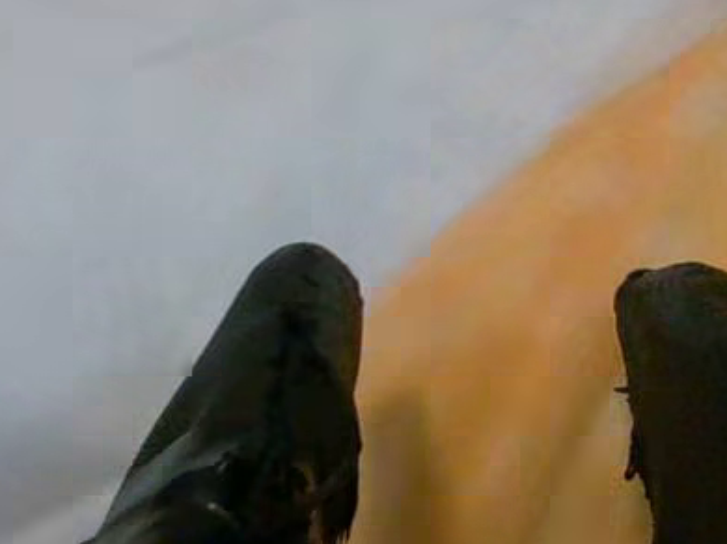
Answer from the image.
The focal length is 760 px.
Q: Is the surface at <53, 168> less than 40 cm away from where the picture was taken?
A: yep
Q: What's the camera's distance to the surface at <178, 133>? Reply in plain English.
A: About 17.0 cm from the camera.
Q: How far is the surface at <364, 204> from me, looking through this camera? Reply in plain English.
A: 15.3 cm, roughly.
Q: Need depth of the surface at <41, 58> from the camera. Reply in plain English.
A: 18.8 cm.
